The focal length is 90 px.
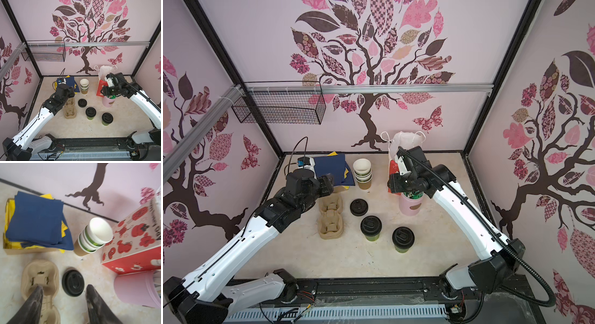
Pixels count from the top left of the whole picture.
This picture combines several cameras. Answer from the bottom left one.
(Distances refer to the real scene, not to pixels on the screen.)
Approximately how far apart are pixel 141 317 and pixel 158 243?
1.140ft

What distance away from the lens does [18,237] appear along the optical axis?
11.33 inches

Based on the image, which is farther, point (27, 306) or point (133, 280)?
point (133, 280)

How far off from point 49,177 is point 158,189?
22.83 inches

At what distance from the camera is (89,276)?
0.414 m

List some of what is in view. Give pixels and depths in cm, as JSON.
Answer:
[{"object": "loose black lid", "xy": [73, 283], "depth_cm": 33.7}]

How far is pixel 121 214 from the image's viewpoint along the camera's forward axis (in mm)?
688

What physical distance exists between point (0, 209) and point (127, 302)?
64.9cm

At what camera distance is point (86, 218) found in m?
0.551

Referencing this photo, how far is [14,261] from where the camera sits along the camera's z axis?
0.289 metres

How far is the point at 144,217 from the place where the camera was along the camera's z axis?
1.257 feet

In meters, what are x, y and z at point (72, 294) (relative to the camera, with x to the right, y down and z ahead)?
(-0.031, 0.168, 0.328)

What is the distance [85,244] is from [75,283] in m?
0.143

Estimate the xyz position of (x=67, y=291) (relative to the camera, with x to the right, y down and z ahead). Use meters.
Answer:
(-0.047, 0.158, 0.323)

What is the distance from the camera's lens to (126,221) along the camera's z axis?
17.66 inches

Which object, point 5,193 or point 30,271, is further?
point 5,193

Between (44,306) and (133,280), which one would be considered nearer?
(44,306)

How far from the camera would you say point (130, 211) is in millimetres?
674
